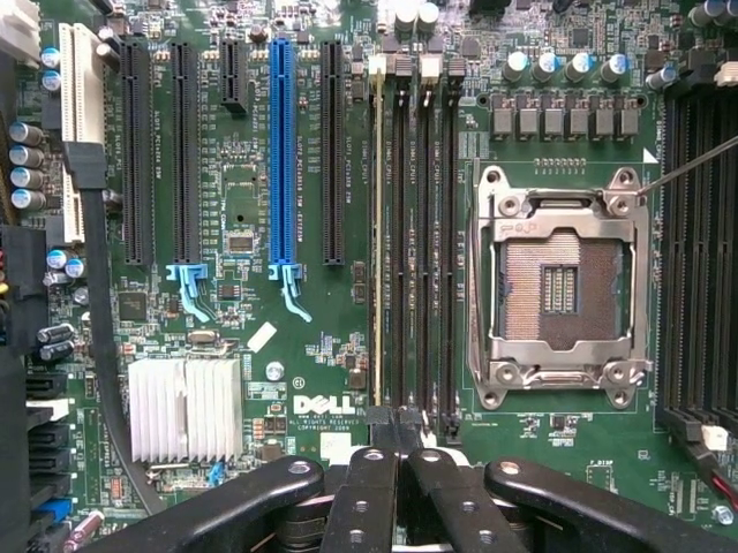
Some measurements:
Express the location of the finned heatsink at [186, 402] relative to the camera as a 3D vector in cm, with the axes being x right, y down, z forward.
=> (-7.7, 5.1, 19.1)
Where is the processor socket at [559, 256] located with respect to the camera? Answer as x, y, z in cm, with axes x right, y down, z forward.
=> (8.2, -1.1, 19.3)
